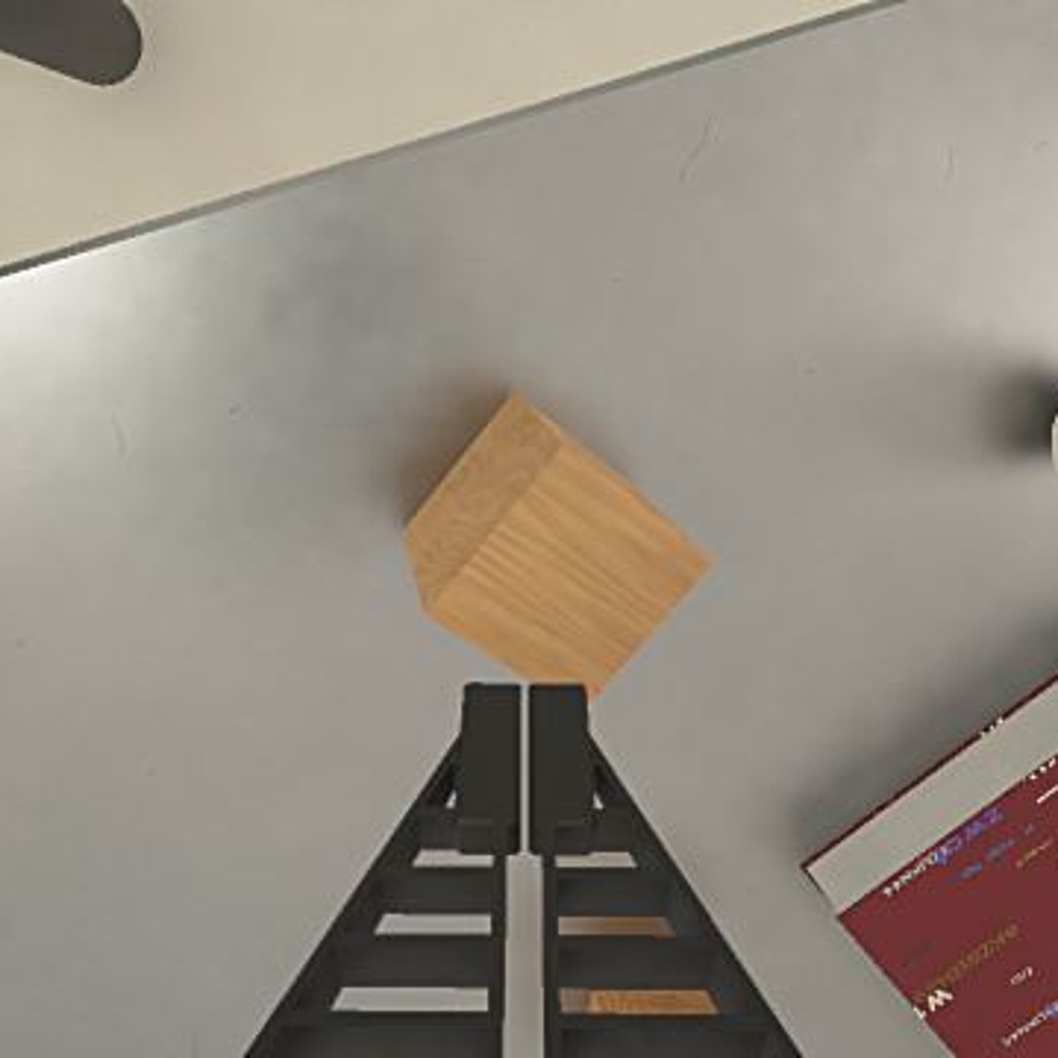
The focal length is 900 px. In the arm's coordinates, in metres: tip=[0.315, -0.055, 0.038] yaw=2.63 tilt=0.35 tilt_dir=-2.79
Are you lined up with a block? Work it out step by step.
Block: at (548, 553)
Spot straight below the gripper: (433, 482)
Offset right in the image ~ 0.019 m
Offset up in the image ~ -0.002 m
Image right, in the arm's axes = (cos(yaw), sin(yaw)) = (cos(2.63), sin(2.63)) = (-0.872, 0.490)
Image up, in the arm's axes = (-sin(yaw), cos(yaw)) = (-0.490, -0.872)
Move = offset right * image right + offset up * image up = 0.019 * (-0.872, 0.490) + (-0.002) * (-0.490, -0.872) = (-0.016, 0.011) m
Target = tip + move = (0.315, -0.055) + (-0.016, 0.011) = (0.299, -0.044) m
Distance to move = sqrt((-0.016)**2 + 0.011**2) = 0.019 m
Lined up (within 0.02 m)? 0.019 < 0.02, so yes
